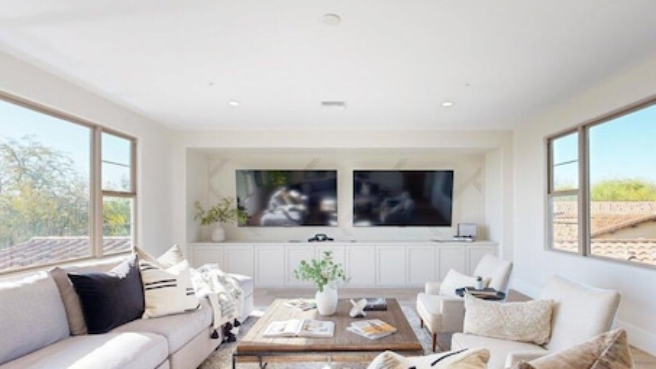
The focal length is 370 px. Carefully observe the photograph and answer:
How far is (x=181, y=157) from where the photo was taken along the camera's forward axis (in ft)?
18.8

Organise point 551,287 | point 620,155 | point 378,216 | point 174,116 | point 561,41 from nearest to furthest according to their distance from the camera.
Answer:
point 551,287 < point 561,41 < point 620,155 < point 174,116 < point 378,216

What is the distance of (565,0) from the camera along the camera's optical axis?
2172 millimetres

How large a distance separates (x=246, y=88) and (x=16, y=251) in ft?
7.97

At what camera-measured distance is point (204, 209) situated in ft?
20.5

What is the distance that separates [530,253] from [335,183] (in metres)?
3.09

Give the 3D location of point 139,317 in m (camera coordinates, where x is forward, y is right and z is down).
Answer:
(2.76, -1.37, 0.98)

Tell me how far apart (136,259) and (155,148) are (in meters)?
2.67

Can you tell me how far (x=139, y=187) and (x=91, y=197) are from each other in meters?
0.74

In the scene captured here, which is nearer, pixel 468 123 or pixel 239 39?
pixel 239 39

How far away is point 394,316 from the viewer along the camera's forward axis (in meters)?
2.66

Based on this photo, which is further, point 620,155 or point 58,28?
point 620,155

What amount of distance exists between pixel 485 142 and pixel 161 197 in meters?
4.74

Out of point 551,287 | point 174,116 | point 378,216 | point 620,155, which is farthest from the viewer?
point 378,216

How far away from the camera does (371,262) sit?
5.55m

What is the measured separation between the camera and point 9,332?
205cm

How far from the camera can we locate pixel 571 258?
3.93m

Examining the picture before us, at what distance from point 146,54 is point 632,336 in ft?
15.6

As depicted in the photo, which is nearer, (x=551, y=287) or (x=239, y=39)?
(x=551, y=287)

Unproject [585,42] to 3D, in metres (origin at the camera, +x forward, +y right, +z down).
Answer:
(2.69, 1.92, -1.05)

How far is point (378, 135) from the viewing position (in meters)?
5.50

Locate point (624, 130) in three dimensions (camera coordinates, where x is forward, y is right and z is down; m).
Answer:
(3.38, 2.86, -0.51)

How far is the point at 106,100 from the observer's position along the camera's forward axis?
4316 millimetres
